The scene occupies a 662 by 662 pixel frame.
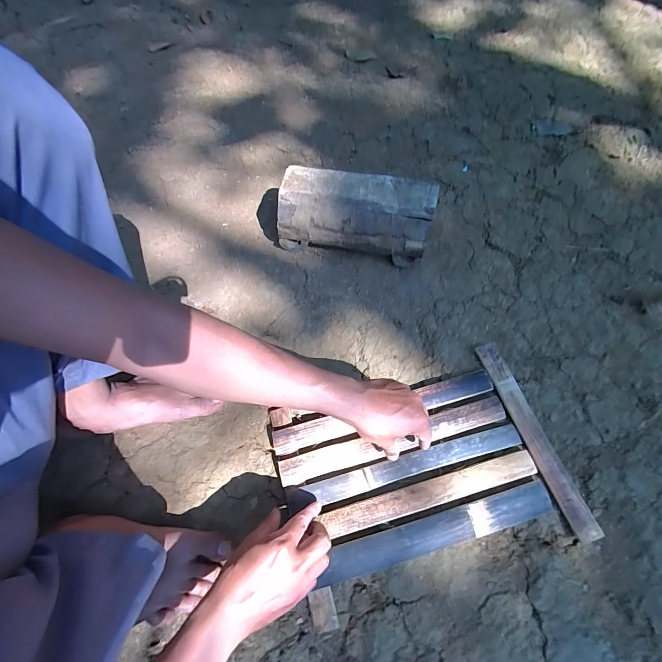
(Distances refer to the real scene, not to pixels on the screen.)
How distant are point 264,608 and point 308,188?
0.594 meters

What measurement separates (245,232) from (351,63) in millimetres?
667

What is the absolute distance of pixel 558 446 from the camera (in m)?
0.477

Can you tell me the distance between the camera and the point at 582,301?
582mm

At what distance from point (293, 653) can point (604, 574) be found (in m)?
0.417

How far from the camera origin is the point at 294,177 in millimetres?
585

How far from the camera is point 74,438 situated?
487mm

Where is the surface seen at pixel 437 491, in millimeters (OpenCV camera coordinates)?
(149, 224, 444)

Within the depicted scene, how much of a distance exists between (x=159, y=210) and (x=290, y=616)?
0.831 metres

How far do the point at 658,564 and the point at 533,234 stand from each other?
0.556 meters

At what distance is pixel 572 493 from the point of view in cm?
43.6

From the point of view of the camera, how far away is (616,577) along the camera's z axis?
0.415 metres

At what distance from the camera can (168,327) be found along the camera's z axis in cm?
28.7

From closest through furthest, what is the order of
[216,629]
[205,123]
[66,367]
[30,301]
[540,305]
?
[30,301] → [216,629] → [66,367] → [540,305] → [205,123]

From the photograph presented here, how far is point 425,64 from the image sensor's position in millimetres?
923

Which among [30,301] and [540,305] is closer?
[30,301]

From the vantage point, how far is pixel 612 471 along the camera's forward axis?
458 mm

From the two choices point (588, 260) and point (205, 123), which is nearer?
point (588, 260)

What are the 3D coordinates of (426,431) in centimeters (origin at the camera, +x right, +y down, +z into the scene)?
(11.9, 12.5, 39.5)

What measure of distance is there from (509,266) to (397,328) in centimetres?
26.4

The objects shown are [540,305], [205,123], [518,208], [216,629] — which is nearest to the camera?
[216,629]

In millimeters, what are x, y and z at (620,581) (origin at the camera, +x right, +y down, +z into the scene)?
(375, 325, 413)
